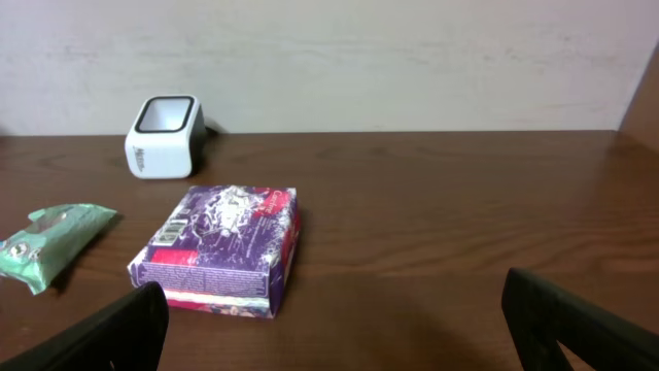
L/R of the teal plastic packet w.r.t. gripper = Left.
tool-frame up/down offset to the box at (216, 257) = 8.8 cm down.
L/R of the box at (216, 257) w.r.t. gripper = Left.
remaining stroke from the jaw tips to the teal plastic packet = 16.2 cm.
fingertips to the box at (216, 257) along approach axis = 14.0 cm.
